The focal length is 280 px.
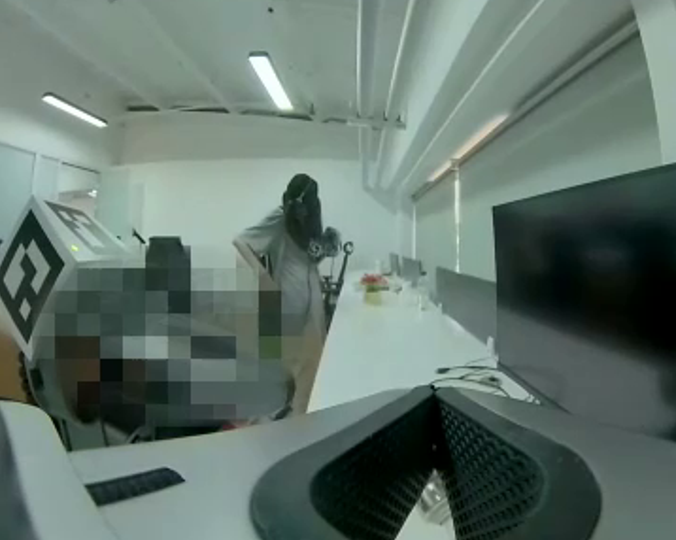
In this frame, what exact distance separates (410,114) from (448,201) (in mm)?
819

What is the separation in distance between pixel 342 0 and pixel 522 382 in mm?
3231

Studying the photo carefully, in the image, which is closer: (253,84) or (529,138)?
(529,138)

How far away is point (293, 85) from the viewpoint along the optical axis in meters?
3.913

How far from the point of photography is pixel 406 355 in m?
0.965

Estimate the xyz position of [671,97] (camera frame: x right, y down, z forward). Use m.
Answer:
(0.525, -0.292, 0.205)

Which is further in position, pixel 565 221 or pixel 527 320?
pixel 527 320

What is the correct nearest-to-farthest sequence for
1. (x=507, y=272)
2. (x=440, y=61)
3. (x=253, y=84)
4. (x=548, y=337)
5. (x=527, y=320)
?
(x=548, y=337), (x=527, y=320), (x=507, y=272), (x=440, y=61), (x=253, y=84)

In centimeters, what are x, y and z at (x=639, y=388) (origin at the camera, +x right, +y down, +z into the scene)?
(31.6, 14.7, 19.0)

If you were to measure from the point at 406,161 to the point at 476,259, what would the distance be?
5.034 feet

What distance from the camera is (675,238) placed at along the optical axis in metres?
0.142

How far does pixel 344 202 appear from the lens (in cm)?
453.4

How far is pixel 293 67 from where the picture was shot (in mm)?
3409

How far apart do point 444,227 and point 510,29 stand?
1.805 meters

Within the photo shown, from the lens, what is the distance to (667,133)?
230 mm

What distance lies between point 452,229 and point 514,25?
1649mm

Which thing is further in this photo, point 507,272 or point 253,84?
point 253,84

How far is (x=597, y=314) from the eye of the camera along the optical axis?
0.843ft

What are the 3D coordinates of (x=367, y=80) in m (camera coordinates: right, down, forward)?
(0.106, -1.069, 1.434)

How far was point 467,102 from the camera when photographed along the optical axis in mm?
1228

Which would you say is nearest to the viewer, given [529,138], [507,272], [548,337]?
[548,337]

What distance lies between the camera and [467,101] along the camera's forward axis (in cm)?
122.6

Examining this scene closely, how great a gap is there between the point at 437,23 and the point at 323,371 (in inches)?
74.11
